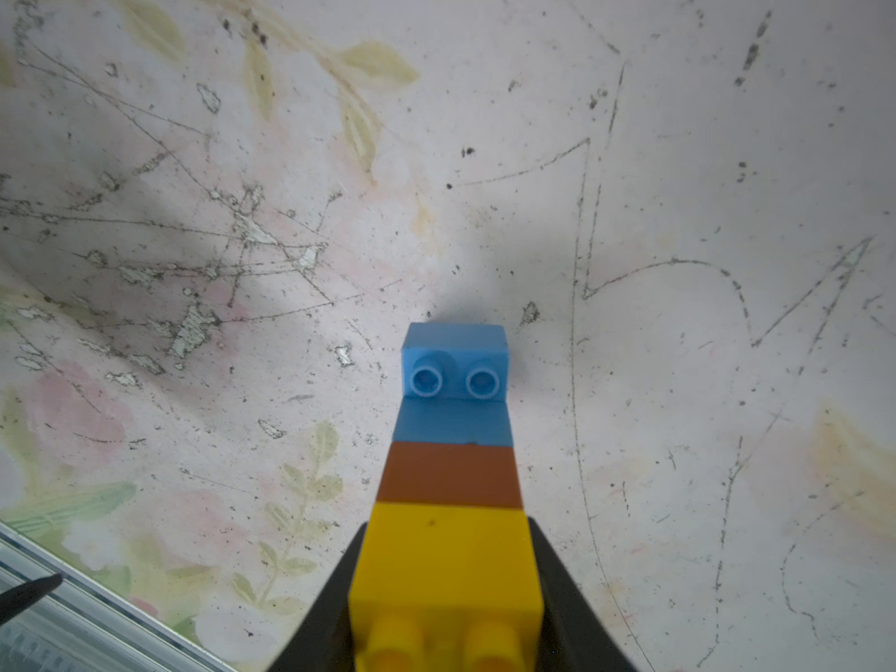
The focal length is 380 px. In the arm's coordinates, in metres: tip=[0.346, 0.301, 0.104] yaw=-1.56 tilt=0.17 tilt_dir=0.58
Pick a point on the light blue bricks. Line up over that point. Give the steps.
Light blue bricks: at (455, 373)
Going straight down, the gripper lands at: (462, 382)
Error right in the image ≈ 0.000 m
Error up in the image ≈ 0.031 m
Image right, in the arm's axes = (cos(yaw), sin(yaw)) = (cos(-1.56), sin(-1.56)) = (0.011, -1.000)
Image up, in the arm's axes = (-sin(yaw), cos(yaw)) = (1.000, 0.011)
Move = error right · image right + error up · image up = 0.000 · (0.011, -1.000) + 0.031 · (1.000, 0.011) = (0.031, 0.000) m
Goal = tip + move = (0.346, 0.301) + (0.031, 0.000) = (0.377, 0.301) m
Distance to move = √(0.031² + 0.000²) = 0.031 m
Already lined up (within 0.02 m)? 0.031 ≥ 0.02, so no
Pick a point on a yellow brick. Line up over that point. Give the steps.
Yellow brick: at (448, 558)
Going straight down, the gripper lands at: (462, 382)
Error right in the image ≈ 0.003 m
Error up in the image ≈ 0.017 m (as if seen from straight overhead; perspective puts the point's pixel below the landing spot)
Image right, in the arm's axes = (cos(yaw), sin(yaw)) = (cos(-1.56), sin(-1.56)) = (0.011, -1.000)
Image up, in the arm's axes = (-sin(yaw), cos(yaw)) = (1.000, 0.011)
Move = error right · image right + error up · image up = 0.003 · (0.011, -1.000) + 0.017 · (1.000, 0.011) = (0.017, -0.003) m
Goal = tip + move = (0.346, 0.301) + (0.017, -0.003) = (0.363, 0.298) m
Distance to move = √(0.017² + (-0.003)²) = 0.017 m
Already lined up (within 0.02 m)? 0.017 < 0.02, so yes
